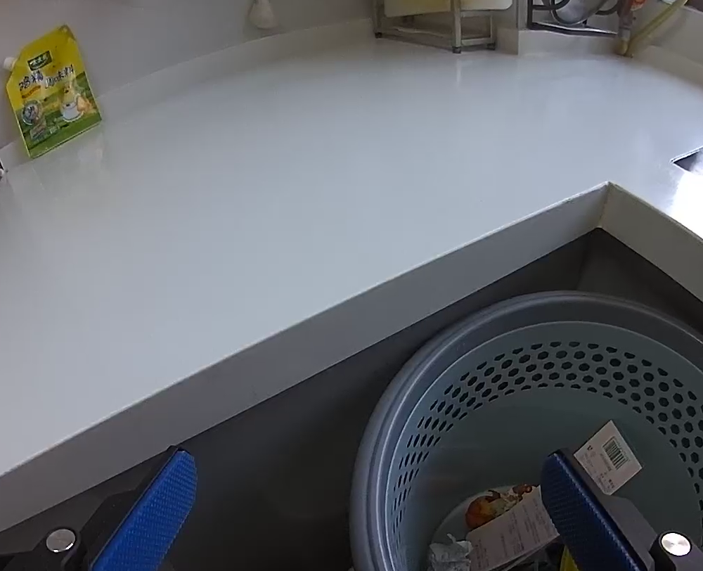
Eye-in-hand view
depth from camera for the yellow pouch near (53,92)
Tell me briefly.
Measured from the camera, the yellow pouch near (53,92) is 47.4 centimeters away.

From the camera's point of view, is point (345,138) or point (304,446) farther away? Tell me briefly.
Looking at point (304,446) and point (345,138), the one further back is point (345,138).

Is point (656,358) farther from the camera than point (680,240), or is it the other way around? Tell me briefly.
Of the two, point (656,358) and point (680,240), the farther is point (656,358).

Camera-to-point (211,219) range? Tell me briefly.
Seen from the camera, point (211,219) lies at a depth of 24.8 centimeters.

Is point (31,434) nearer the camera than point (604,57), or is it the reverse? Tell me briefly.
Weighing point (31,434) against point (604,57) for camera distance, the nearer is point (31,434).

